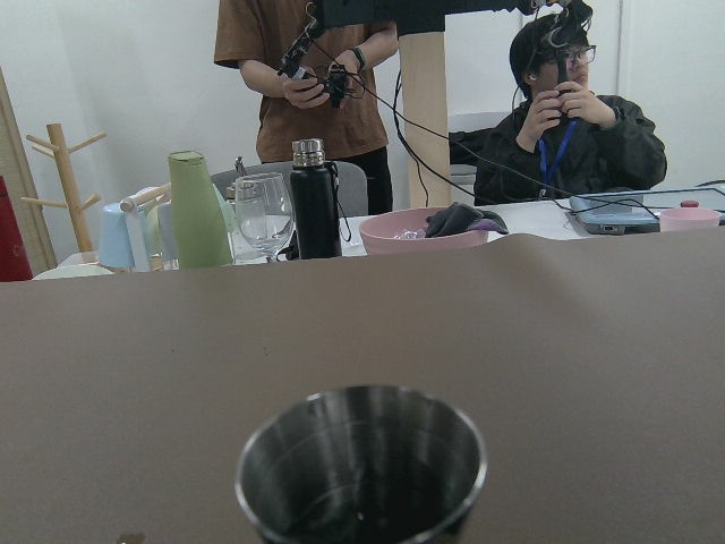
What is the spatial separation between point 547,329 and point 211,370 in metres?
0.26

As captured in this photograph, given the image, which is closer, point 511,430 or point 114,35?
point 511,430

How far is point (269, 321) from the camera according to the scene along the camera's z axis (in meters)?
0.47

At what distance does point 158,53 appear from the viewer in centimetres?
232.9

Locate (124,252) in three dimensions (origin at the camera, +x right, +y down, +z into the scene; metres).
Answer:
(-0.353, -0.034, 0.778)

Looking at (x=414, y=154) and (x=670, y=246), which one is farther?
(x=414, y=154)

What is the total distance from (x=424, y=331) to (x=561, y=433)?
151mm

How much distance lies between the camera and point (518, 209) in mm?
1215

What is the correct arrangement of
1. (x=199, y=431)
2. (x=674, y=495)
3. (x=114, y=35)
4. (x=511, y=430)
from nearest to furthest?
1. (x=674, y=495)
2. (x=511, y=430)
3. (x=199, y=431)
4. (x=114, y=35)

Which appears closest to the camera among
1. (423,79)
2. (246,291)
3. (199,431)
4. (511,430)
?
(511,430)

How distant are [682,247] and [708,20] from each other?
2344 mm

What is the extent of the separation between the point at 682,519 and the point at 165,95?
8.425 ft

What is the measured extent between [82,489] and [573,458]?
255 mm

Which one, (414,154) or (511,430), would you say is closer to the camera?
(511,430)

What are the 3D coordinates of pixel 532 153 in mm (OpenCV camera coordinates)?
(439, -314, 1362)

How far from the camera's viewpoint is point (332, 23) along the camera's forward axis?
3.605ft

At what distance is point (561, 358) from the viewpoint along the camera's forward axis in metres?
0.36

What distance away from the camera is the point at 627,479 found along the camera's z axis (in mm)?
247

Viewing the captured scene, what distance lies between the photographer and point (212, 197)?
68.9cm

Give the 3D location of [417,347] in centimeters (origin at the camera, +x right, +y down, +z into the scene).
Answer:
(4.1, 5.4, 39.4)

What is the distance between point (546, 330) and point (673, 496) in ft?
0.57

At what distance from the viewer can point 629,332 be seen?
0.38 metres

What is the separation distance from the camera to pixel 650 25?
229.4 cm
